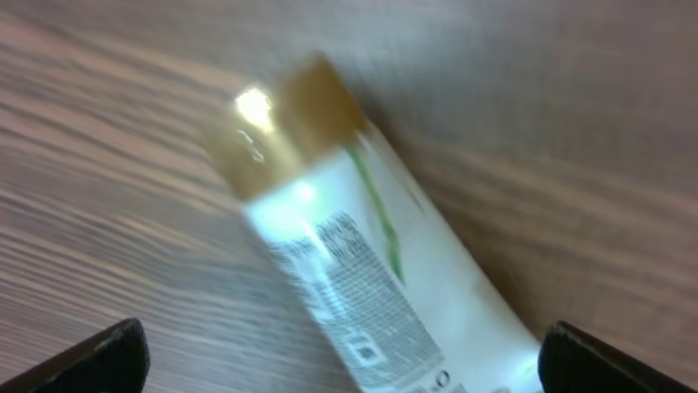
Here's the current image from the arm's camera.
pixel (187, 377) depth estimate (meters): 0.18
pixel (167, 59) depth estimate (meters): 0.15
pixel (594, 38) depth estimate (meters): 0.14
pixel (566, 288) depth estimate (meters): 0.16
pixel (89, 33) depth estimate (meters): 0.15
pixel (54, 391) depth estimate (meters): 0.07
